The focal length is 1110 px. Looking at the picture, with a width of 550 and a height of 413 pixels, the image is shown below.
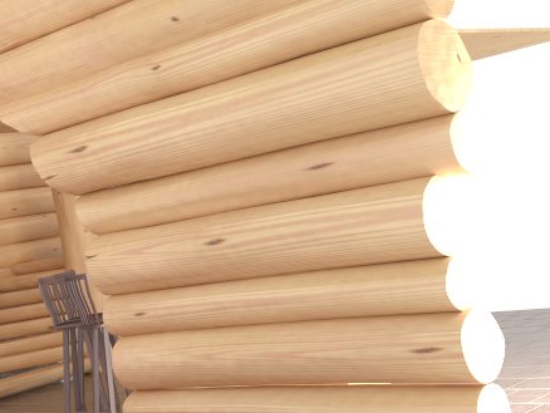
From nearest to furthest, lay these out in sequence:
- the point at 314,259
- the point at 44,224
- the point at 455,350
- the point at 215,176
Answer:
the point at 455,350
the point at 314,259
the point at 215,176
the point at 44,224

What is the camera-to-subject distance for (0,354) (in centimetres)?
1285

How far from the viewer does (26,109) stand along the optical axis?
8.40 meters

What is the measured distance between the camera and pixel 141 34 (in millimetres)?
7448

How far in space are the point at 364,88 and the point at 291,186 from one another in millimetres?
899

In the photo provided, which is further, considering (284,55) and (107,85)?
(107,85)

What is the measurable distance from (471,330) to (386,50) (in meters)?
1.58

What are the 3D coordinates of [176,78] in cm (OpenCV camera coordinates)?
(-65, -85, 734)

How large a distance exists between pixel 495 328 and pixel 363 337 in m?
0.73

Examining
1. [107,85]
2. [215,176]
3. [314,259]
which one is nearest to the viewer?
[314,259]

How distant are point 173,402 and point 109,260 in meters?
1.10

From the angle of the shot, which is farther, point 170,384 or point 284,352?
point 170,384

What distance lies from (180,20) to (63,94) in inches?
53.0

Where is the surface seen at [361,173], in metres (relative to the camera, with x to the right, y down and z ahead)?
(0.49, -0.19, 6.53)

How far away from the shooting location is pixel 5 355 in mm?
12874

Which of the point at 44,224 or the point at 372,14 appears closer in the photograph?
the point at 372,14

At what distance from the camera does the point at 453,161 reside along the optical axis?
6.14 meters

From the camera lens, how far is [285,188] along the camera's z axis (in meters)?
6.92

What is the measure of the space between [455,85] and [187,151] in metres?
1.87

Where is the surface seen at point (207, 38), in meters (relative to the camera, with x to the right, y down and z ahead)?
(-0.43, -1.08, 7.14)

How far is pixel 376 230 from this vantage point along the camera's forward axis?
634 centimetres

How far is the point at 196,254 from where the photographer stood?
23.9 ft

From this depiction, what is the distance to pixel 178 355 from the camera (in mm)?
7509
